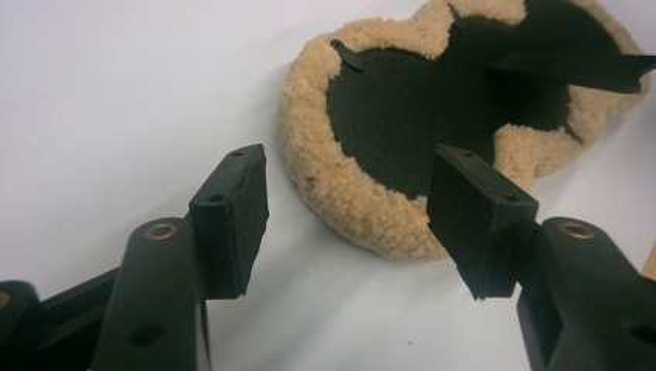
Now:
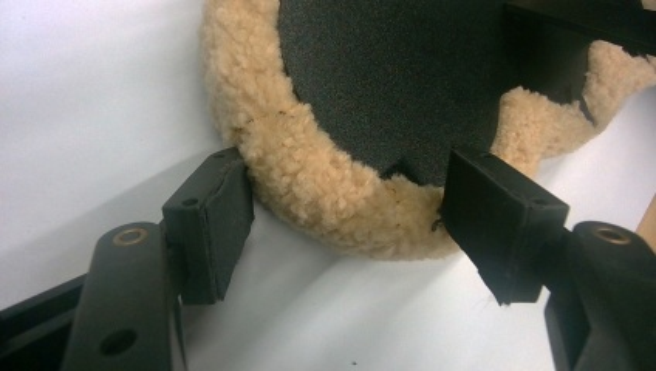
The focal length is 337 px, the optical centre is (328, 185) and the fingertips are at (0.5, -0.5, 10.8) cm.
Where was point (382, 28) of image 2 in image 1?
[396, 101]
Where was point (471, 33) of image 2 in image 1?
[464, 90]
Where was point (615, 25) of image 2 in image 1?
[588, 68]
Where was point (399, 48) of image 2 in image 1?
[410, 112]
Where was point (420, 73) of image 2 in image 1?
[427, 126]
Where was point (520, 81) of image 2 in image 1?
[510, 119]
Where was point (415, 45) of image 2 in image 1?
[421, 108]
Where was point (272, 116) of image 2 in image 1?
[331, 167]
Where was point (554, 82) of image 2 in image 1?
[540, 115]
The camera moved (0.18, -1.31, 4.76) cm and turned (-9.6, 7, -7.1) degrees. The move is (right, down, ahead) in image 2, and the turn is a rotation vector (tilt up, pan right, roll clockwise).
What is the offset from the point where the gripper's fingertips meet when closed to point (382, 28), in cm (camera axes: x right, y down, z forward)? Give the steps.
Same point in image 1: (396, 101)
Lens distortion: small, but the point shifts too little to triangulate reliably
Estimated depth ≈ 11.4 cm
Right of the camera = (x − centre x) × depth / focal length = (382 − 328) × 11.4 / 337 = 1.8 cm
Down from the camera = (y − centre y) × depth / focal length = (28 − 185) × 11.4 / 337 = -5.3 cm
Offset = (right, down, depth) − fingertips = (1.8, -5.3, 11.4) − (0.5, -0.5, 10.8) = (1.3, -4.8, 0.6) cm
If I closed now, would that point be between the fingertips? no
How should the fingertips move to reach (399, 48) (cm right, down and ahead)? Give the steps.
Same point in image 1: (410, 112)
Lens distortion: small, but the point shifts too little to triangulate reliably
Estimated depth ≈ 11.5 cm
Right of the camera = (x − centre x) × depth / focal length = (399 − 328) × 11.5 / 337 = 2.4 cm
Down from the camera = (y − centre y) × depth / focal length = (48 − 185) × 11.5 / 337 = -4.7 cm
Offset = (right, down, depth) − fingertips = (2.4, -4.7, 11.5) − (0.5, -0.5, 10.8) = (1.9, -4.2, 0.7) cm
If I closed now, would that point be between the fingertips? no
